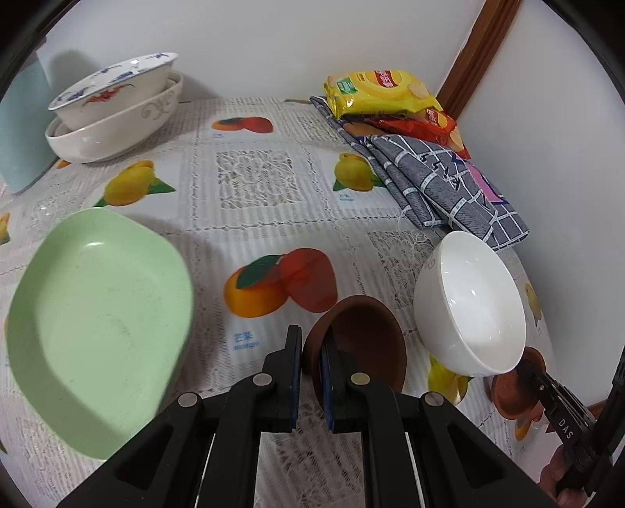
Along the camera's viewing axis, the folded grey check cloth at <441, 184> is 21.1 centimeters out.
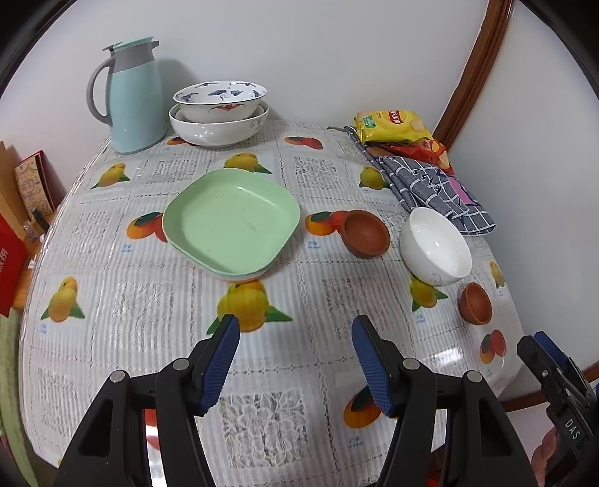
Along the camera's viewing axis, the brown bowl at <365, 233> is 31.1 centimeters out.
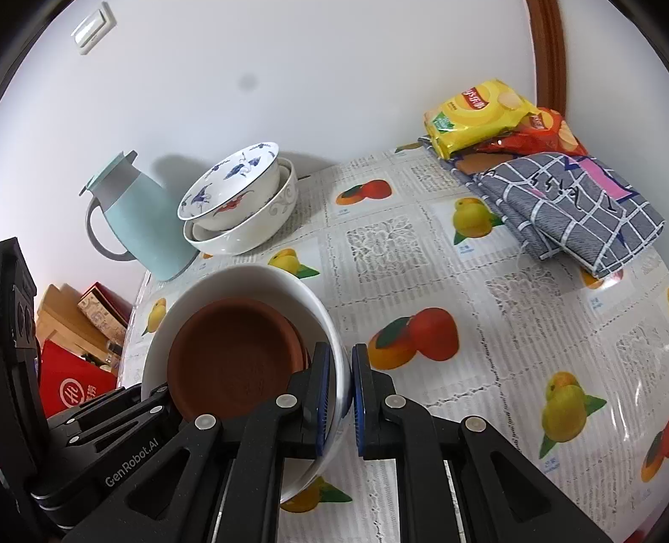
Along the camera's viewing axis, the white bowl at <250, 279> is 13.8 centimeters out.
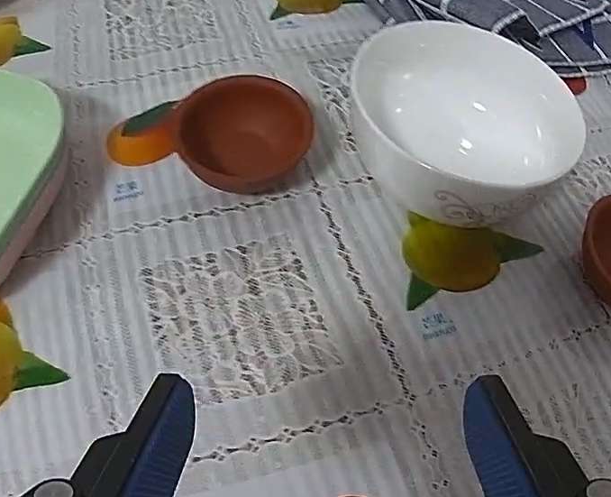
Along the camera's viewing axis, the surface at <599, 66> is 35.6 centimeters out.
